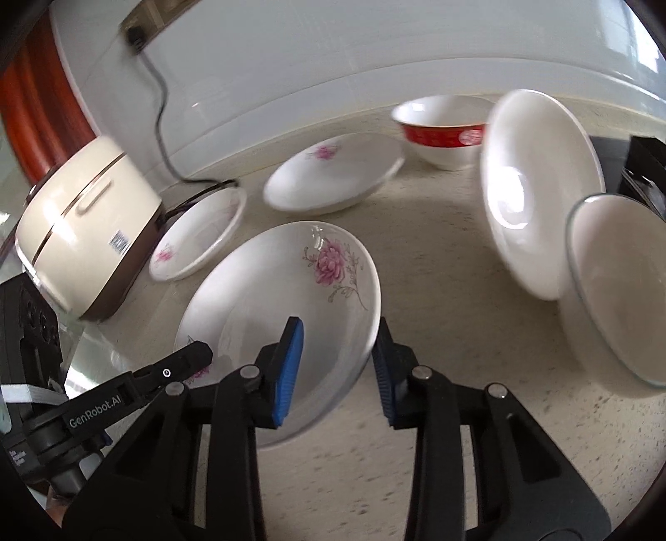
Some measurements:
Let me know the depth of the speckled desk @ (437, 266). In centimetres, please.
16.9
Tell me the distance between the speckled desk @ (437, 266) and the spot at (199, 396). In centimetres, please.
15.9
hey which is further back, the spot at (450, 259) or the spot at (429, 108)
spot at (429, 108)
